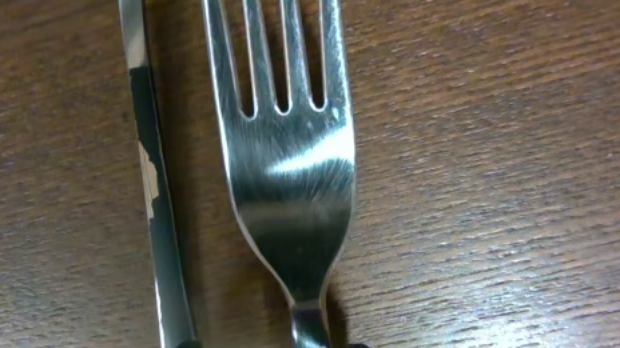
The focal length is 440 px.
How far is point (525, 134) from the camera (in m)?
0.088
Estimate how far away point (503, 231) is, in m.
0.093
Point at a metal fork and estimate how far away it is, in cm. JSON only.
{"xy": [289, 146], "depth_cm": 8.7}
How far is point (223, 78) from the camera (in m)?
0.085
